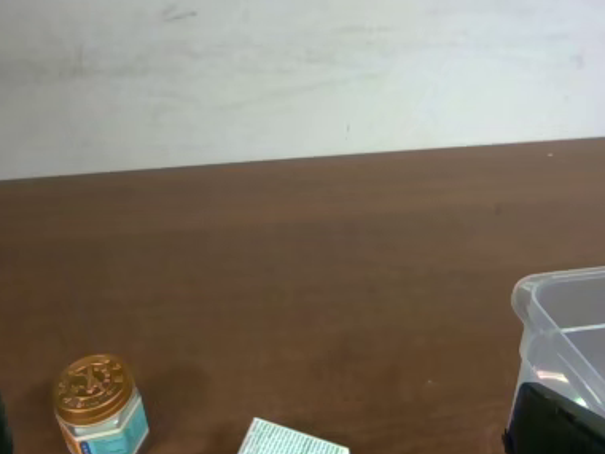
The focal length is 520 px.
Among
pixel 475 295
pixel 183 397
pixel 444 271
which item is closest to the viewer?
pixel 183 397

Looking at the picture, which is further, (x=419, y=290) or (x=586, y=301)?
(x=419, y=290)

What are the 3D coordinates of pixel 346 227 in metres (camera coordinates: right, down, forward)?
(0.040, 0.000, 0.493)

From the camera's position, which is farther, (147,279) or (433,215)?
(433,215)

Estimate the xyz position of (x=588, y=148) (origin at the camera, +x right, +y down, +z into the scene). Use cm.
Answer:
(34.2, -9.4, 64.5)

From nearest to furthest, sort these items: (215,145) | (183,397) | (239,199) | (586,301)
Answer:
(586,301), (183,397), (239,199), (215,145)

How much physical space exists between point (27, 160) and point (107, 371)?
428 millimetres

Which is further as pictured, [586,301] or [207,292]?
[207,292]

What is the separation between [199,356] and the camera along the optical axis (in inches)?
13.58

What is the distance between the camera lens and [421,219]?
503 millimetres

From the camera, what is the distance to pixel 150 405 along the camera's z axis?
0.308 m

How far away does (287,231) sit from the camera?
1.592 feet

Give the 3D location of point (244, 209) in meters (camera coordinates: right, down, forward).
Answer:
(-0.060, -0.018, 0.524)

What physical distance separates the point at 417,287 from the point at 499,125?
33.6 centimetres

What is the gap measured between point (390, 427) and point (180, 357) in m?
0.143

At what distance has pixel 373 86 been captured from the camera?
0.610m

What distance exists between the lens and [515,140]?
0.669 metres

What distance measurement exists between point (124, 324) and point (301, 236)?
0.179 metres

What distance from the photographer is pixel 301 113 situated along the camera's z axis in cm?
61.4

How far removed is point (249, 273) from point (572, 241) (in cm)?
28.2

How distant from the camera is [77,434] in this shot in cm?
24.4

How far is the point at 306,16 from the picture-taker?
562 mm

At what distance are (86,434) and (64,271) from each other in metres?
0.222
